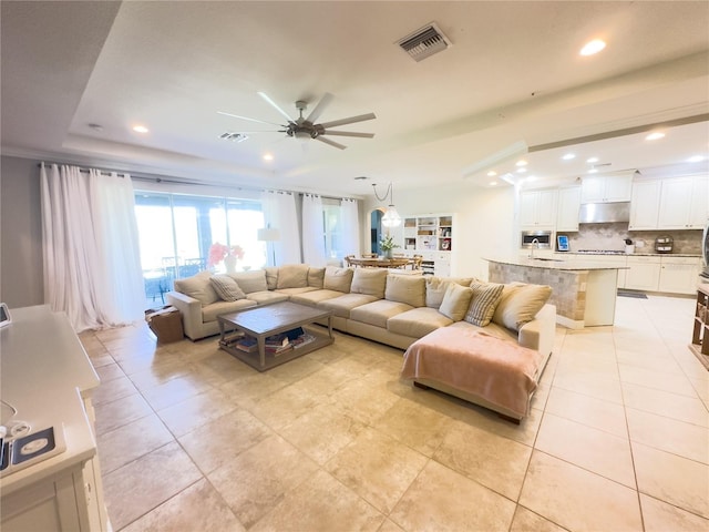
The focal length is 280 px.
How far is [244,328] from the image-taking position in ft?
9.92

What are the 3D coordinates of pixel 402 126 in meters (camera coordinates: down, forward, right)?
(-1.70, 3.49, 0.59)

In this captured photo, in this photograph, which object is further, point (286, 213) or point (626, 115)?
point (286, 213)

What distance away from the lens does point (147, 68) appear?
221 cm

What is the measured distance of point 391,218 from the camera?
5.93m

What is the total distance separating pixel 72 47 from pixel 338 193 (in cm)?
643

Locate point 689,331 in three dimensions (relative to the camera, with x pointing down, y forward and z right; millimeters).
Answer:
(855, 3697, 4349)

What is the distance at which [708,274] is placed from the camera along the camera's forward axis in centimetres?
329

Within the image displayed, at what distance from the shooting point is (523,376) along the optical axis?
6.42ft

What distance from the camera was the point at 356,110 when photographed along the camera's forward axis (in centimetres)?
297

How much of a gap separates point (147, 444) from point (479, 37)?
3.53m

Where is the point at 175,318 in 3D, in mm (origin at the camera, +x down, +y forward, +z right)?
(683, 3695, -2321)

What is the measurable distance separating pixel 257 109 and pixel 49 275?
12.2 feet

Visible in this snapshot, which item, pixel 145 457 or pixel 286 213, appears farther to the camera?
pixel 286 213

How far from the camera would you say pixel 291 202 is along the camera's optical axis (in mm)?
6867

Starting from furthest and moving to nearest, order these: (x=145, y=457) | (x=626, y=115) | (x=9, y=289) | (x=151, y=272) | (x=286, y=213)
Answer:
(x=286, y=213), (x=151, y=272), (x=9, y=289), (x=626, y=115), (x=145, y=457)

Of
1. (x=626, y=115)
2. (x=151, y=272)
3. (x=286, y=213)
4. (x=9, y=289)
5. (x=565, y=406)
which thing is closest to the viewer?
(x=565, y=406)

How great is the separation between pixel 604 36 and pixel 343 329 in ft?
11.8

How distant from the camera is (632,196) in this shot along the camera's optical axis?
577cm

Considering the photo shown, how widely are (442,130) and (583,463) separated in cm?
335

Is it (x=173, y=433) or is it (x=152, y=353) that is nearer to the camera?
(x=173, y=433)

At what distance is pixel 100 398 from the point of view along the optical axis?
2451mm

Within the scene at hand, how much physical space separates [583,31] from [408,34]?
3.73 ft
